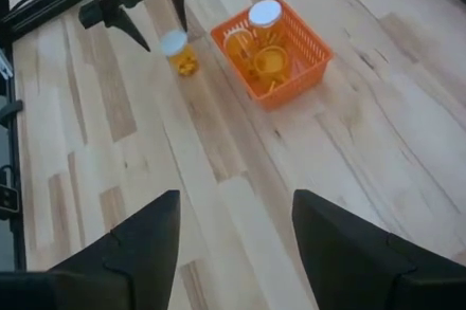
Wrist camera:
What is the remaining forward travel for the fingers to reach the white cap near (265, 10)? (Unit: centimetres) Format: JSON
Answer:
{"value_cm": 41.2}
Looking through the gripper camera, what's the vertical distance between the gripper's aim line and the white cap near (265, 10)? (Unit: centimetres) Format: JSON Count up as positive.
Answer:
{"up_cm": 6.3}
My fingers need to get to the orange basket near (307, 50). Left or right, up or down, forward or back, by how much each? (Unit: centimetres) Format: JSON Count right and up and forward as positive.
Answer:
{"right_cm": 13.2, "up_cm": 1.0, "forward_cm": 39.7}
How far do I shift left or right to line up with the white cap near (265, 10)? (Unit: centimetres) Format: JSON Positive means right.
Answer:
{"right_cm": 7.2}
